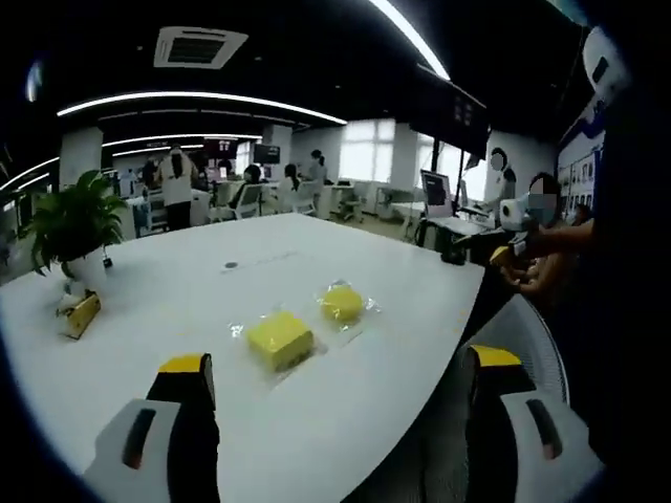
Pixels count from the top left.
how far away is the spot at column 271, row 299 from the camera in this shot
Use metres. 0.466 metres.
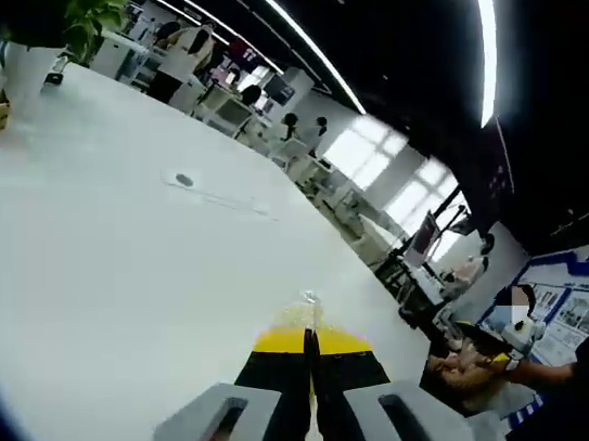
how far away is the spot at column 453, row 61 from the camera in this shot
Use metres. 1.691 metres.
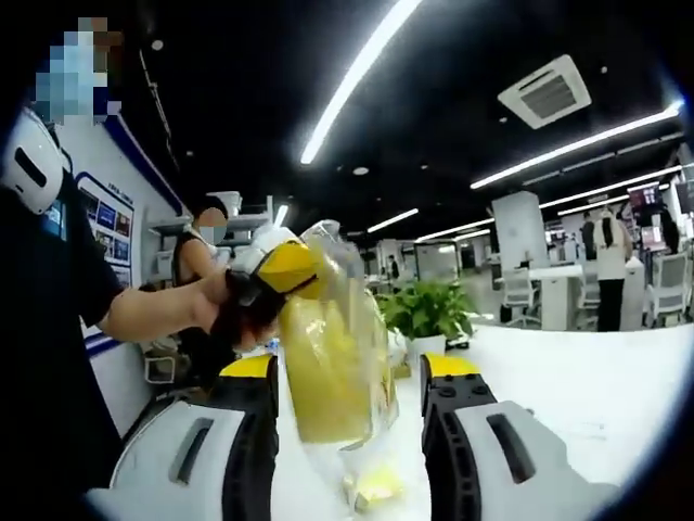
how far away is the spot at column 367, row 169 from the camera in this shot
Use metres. 3.465 metres.
